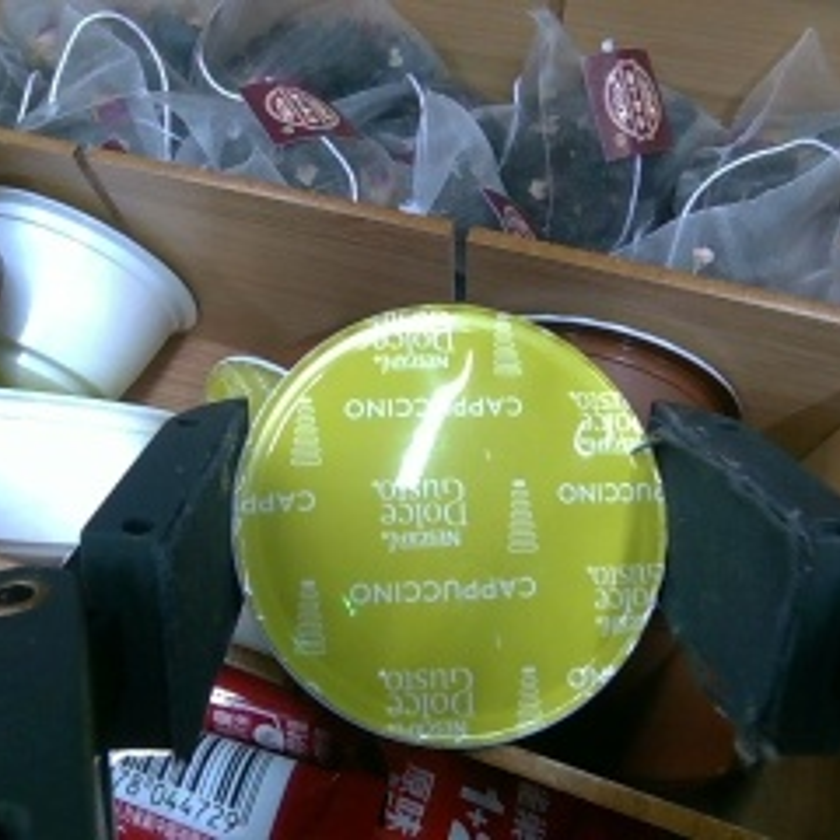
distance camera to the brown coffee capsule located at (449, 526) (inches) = 3.1
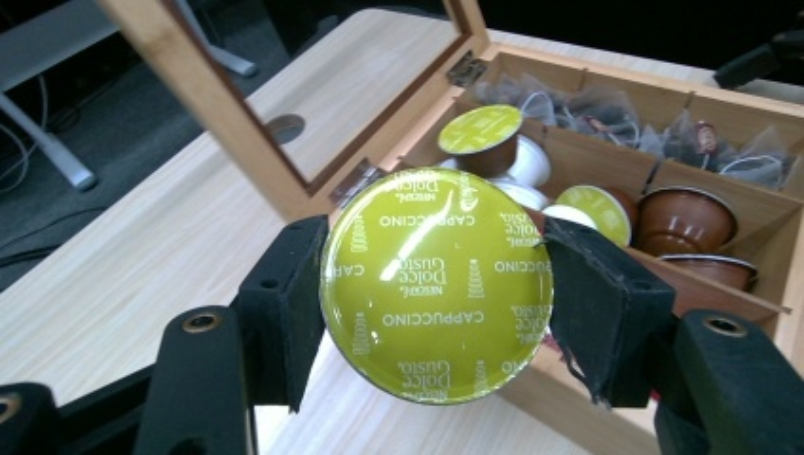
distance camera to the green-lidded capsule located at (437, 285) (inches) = 3.2
